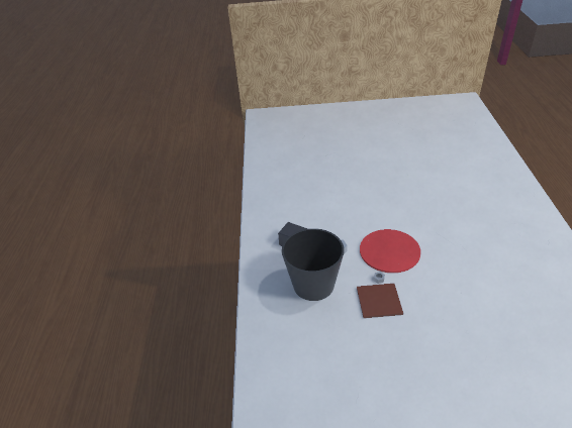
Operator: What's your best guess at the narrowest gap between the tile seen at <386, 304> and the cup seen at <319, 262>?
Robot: About 3.3 cm
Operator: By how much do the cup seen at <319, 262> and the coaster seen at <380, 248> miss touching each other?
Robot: About 6.3 cm
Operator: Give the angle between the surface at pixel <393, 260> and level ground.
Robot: About 0 degrees
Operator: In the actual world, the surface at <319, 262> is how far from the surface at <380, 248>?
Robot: About 11.1 cm
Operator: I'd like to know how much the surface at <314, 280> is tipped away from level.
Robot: About 80 degrees
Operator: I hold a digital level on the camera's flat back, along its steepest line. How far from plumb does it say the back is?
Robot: About 40 degrees
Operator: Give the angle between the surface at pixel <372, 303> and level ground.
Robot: About 0 degrees
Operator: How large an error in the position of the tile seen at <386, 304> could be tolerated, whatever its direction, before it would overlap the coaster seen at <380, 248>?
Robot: About 2.4 cm
